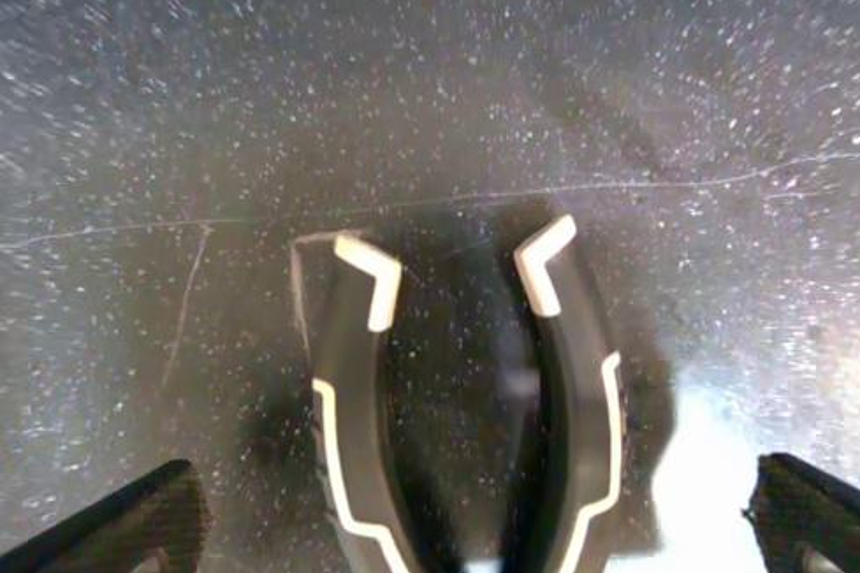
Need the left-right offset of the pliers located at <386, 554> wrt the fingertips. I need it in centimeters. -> Roughly 1.4 centimeters left.
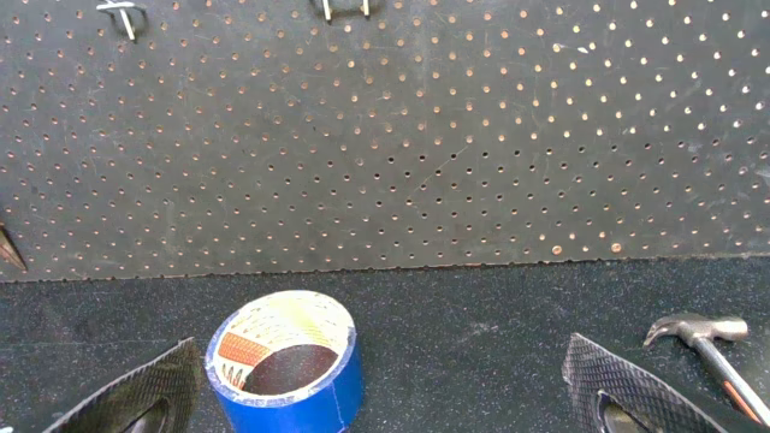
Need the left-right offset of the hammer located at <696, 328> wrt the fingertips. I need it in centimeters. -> Roughly 21.4 centimeters right.
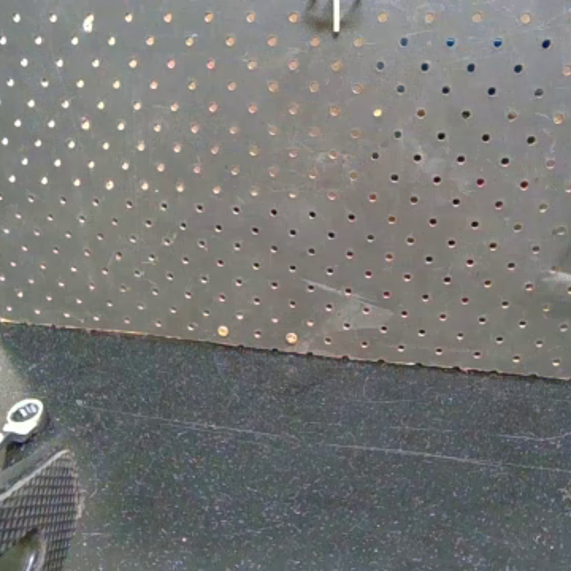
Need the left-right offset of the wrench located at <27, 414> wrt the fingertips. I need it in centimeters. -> Roughly 19.5 centimeters left.
